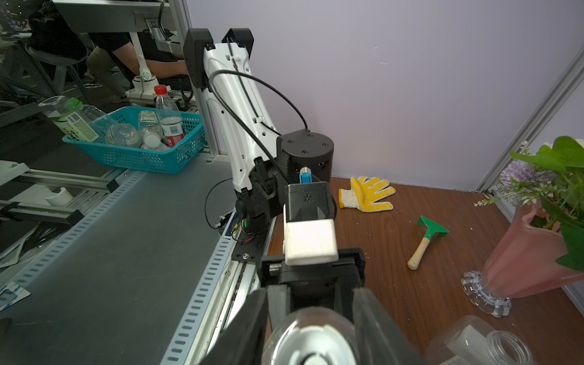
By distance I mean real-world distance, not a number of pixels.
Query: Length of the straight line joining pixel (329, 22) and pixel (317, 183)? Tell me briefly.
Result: That's roughly 0.539 m.
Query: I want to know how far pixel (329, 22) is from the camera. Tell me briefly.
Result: 0.523 m.
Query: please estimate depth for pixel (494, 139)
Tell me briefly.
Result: Somewhere near 0.634 m.
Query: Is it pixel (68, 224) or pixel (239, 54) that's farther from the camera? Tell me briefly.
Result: That would be pixel (68, 224).
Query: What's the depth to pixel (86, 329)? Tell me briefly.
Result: Roughly 0.385 m from the viewpoint.
